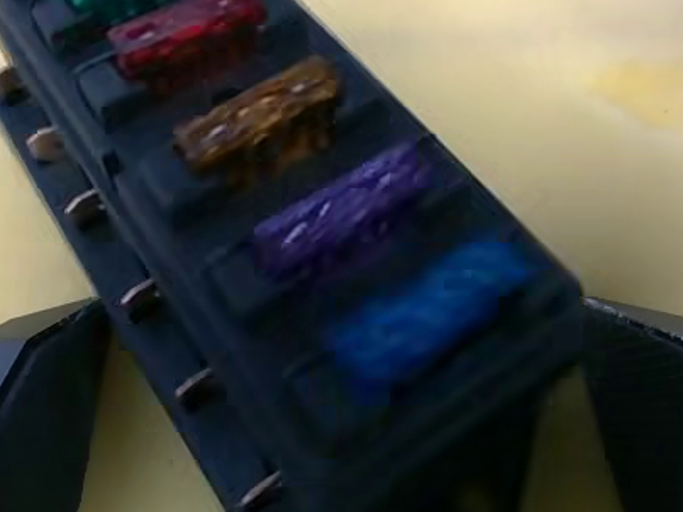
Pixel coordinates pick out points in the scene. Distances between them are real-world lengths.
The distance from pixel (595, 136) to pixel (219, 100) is 3 in.
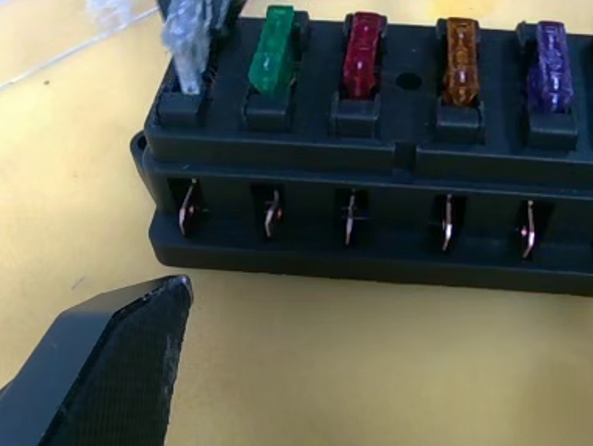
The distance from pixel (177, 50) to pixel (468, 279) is 3 in.
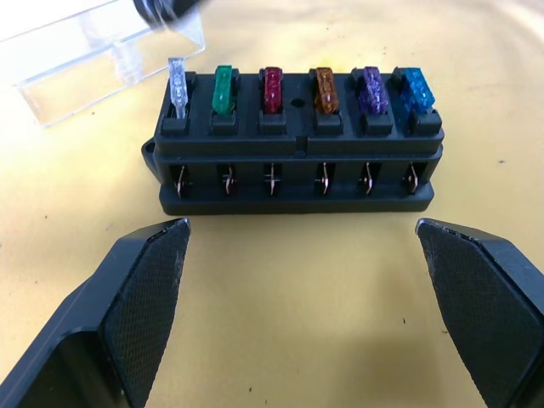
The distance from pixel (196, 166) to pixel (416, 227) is 3 in.
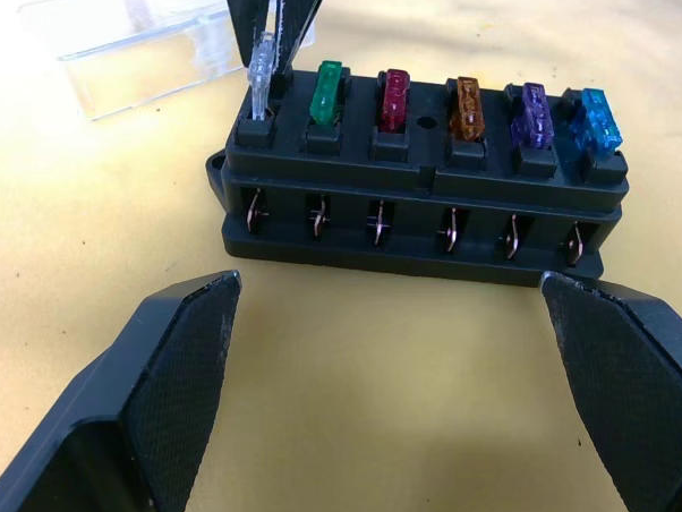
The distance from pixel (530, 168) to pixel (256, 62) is 3 in.
